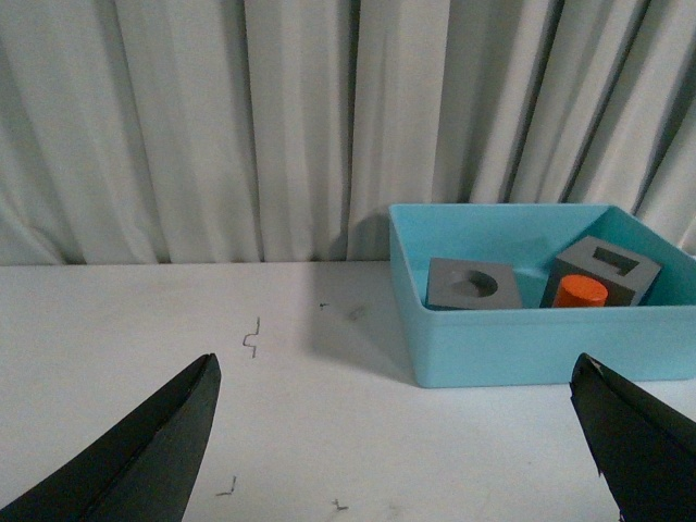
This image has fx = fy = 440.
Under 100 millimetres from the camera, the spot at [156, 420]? yes
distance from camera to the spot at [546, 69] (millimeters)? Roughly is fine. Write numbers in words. five hundred fifteen millimetres
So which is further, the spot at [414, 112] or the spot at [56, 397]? the spot at [414, 112]
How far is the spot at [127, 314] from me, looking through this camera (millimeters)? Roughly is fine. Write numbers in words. five hundred twenty-nine millimetres
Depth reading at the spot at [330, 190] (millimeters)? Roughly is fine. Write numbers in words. five hundred seventy-three millimetres
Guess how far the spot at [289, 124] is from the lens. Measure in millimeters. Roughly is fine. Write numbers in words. five hundred eight millimetres
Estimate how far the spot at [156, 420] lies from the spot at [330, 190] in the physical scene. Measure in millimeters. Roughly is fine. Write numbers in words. five hundred fourteen millimetres
